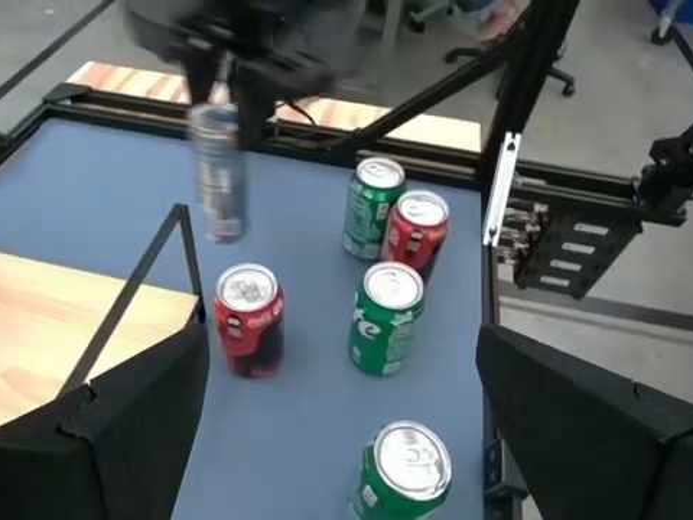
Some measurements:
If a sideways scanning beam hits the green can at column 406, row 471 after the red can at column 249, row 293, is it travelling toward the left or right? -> right
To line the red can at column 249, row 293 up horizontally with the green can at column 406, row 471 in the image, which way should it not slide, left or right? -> left
